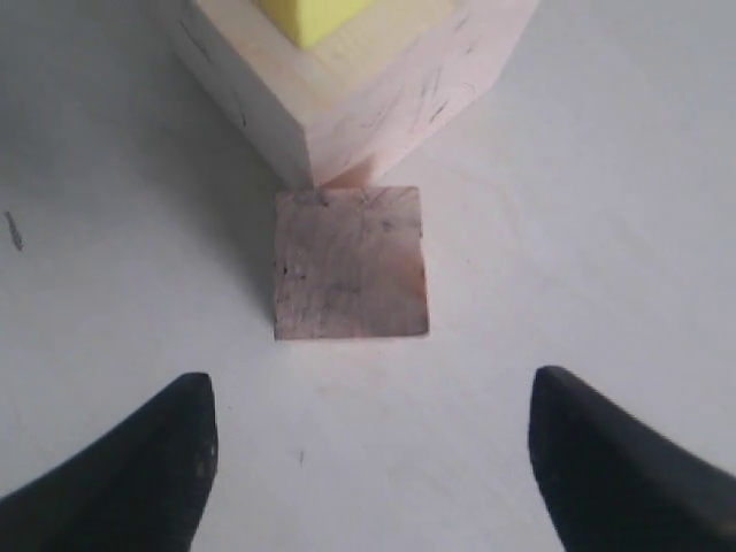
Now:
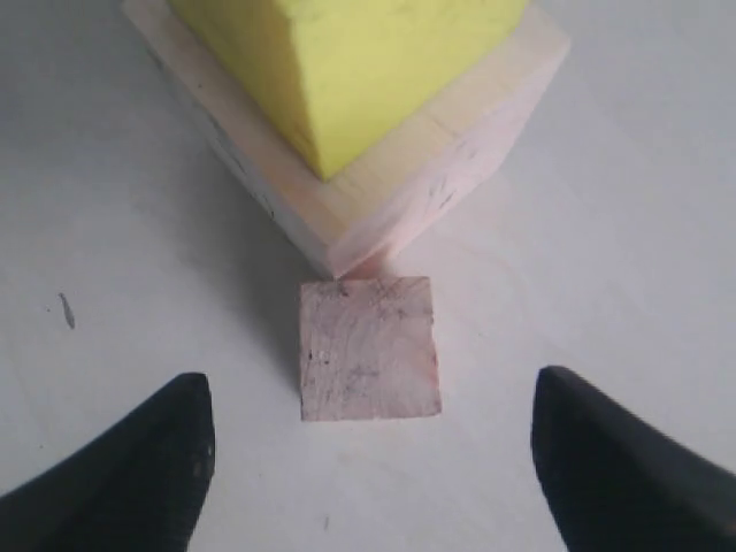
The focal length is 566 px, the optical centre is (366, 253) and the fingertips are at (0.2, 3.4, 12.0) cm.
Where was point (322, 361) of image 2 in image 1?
[298, 276]
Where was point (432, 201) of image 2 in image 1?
[424, 107]
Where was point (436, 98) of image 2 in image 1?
out of view
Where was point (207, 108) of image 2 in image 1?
out of view
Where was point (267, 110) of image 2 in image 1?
out of view
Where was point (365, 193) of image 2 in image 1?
[350, 67]
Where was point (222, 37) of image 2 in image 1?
out of view
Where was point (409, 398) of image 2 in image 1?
[394, 316]
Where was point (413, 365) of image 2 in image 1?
[399, 280]
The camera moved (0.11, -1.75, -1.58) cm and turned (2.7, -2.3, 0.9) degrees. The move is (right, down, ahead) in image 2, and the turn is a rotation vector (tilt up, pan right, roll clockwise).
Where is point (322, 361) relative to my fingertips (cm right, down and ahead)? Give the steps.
Match in image 1: (298, 276)
Lens distortion: small
Corrected for the turn = (298, 276) rotated by (-2.7, 2.3, -0.9) degrees = (321, 304)
Shift in y = 304 - 361 = -57 px
Pixels from centre = 304 - 253 = 51 px
Depth = (focal length * move down - pixels from centre * move ahead) / shift = (566 * (-1.75) - 51 * (-1.58)) / (-57) = (-990.5 - (-80.58)) / (-57) = -909.92 / (-57) = 16.0 cm
Right of the camera = (x - centre x) * depth / focal length = (322 - 366) * 16.0 / 566 = -1.2 cm
Down from the camera = (y - centre y) * depth / focal length = (361 - 253) * 16.0 / 566 = 3.1 cm
Offset = (right, down, depth) - fingertips = (-1.2, 3.1, 16.0) - (0.2, 3.4, 12.0) = (-1.4, -0.3, 4.0) cm
Between the fingers? no
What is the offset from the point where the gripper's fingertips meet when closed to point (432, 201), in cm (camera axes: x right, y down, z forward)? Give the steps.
Match in image 1: (424, 107)
Lens distortion: small
Corrected for the turn = (424, 107) rotated by (-2.7, 2.3, -0.9) degrees = (444, 133)
Shift in y = 133 - 201 = -68 px
Pixels from centre = 133 - 253 = -120 px
Depth = (focal length * move down - pixels from centre * move ahead) / shift = (566 * (-1.75) - (-120) * (-1.58)) / (-68) = (-990.5 - 189.6) / (-68) = -1180.1 / (-68) = 17.4 cm
Right of the camera = (x - centre x) * depth / focal length = (432 - 366) * 17.4 / 566 = 2.0 cm
Down from the camera = (y - centre y) * depth / focal length = (201 - 253) * 17.4 / 566 = -1.6 cm
Offset = (right, down, depth) - fingertips = (2.0, -1.6, 17.4) - (0.2, 3.4, 12.0) = (1.8, -5.0, 5.4) cm
Between the fingers? no
